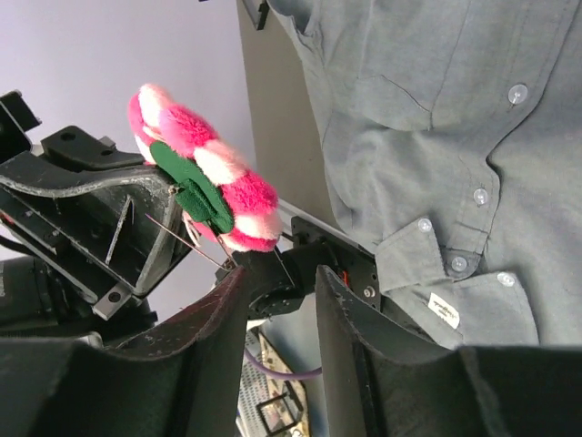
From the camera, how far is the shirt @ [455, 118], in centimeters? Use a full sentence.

From where the picture was taken, the shirt @ [455, 118] is about 26.1 cm away.

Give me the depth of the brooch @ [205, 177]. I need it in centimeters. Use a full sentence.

From the viewpoint of this photo, the brooch @ [205, 177] is 11.1 cm away.

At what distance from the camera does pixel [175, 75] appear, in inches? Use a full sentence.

The camera sees pixel [175, 75] at a depth of 23.0 in.

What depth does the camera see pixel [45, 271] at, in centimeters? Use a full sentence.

Pixel [45, 271] has a depth from the camera of 24.4 cm.

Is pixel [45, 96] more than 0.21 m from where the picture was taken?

yes

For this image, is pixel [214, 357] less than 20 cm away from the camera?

yes

